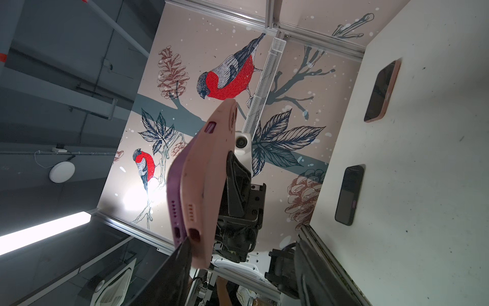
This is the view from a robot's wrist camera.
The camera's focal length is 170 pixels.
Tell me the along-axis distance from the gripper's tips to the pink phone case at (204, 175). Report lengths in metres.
0.012 metres.
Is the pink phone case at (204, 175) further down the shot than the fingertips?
No.
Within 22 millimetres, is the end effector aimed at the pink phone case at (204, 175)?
No.
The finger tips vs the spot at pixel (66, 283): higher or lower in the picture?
Higher.
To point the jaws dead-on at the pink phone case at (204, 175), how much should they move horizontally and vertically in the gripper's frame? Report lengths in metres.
0.019 metres to the left, 0.037 metres up.
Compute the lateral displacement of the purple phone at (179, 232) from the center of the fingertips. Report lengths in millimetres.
34 millimetres to the left.
